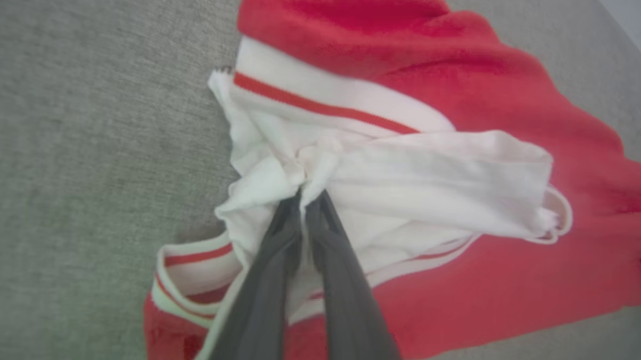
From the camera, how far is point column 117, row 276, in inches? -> 3.3in
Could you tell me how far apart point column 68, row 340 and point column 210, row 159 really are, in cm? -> 7.2cm
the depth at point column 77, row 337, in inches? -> 3.1in
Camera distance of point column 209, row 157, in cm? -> 9.5cm
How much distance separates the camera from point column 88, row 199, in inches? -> 3.2in
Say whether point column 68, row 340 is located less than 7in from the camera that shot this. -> yep
